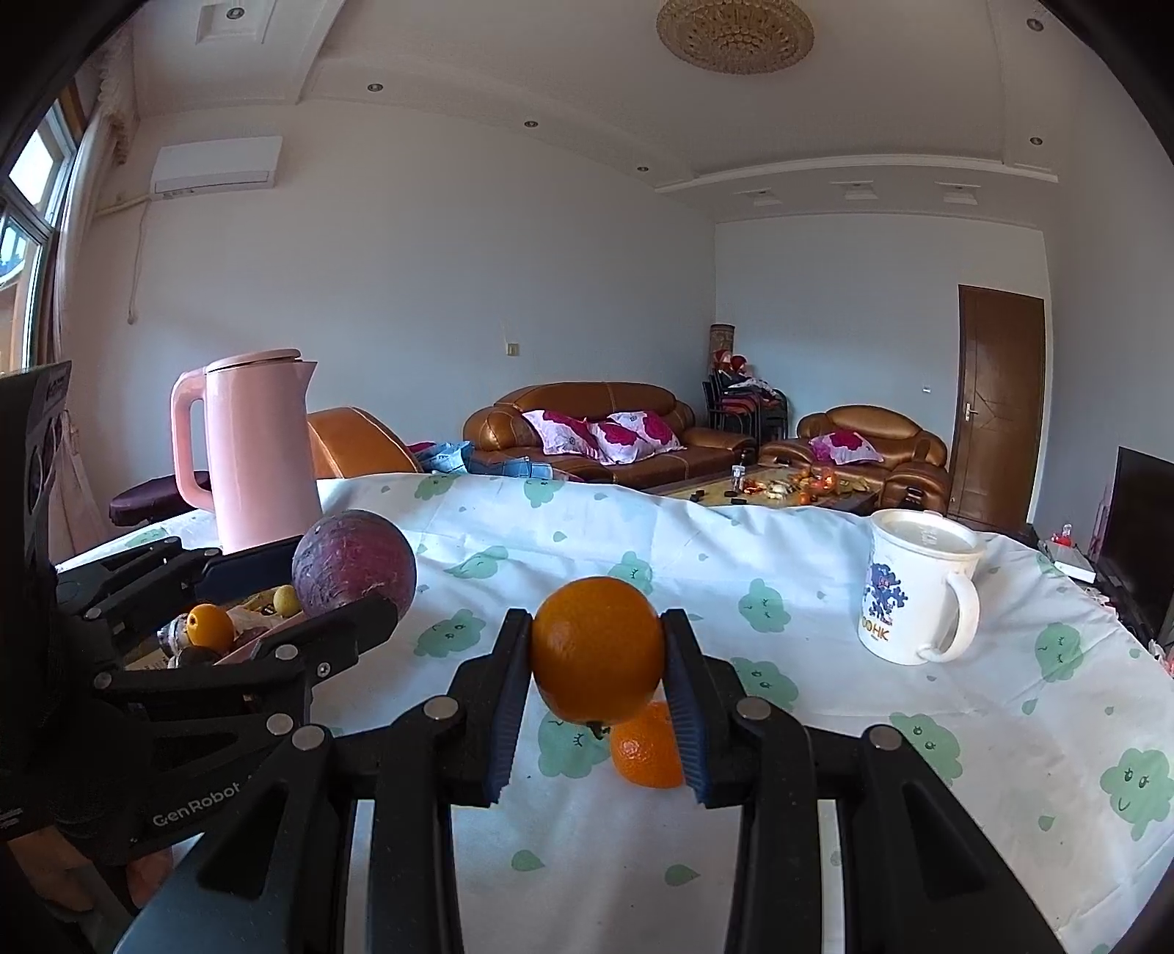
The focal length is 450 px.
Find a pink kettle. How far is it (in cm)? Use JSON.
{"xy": [263, 498], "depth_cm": 38.3}
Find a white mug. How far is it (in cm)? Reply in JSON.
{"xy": [919, 591], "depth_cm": 24.1}
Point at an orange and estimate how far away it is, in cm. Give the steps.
Location: (596, 641)
Edge pixels: (535, 682), (659, 621)
Span in the image = sqrt((659 - 535)^2 + (682 - 621)^2) = 138 px
Real span: about 3.4 cm
Depth = focal length * real span / span in the image = 450 * 3.4 / 138 = 11.1 cm
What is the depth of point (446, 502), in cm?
48.5
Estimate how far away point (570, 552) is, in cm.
43.2
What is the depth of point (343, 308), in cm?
210.4
